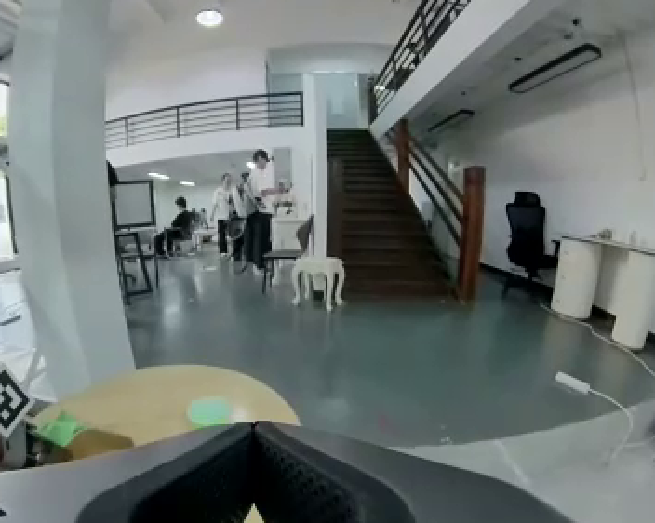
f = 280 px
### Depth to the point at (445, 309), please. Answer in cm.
247.6 cm.

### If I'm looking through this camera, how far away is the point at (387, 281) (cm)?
292.2 cm.

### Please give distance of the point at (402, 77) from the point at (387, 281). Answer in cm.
378.3 cm.

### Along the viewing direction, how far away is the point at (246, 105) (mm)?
5537 mm.

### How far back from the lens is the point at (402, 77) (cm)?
449.4 cm.

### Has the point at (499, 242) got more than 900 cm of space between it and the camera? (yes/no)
No.

